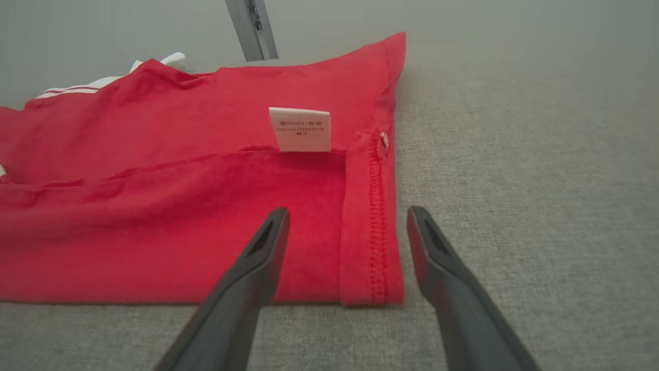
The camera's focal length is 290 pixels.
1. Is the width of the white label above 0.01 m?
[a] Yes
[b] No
a
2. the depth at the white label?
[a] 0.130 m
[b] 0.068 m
a
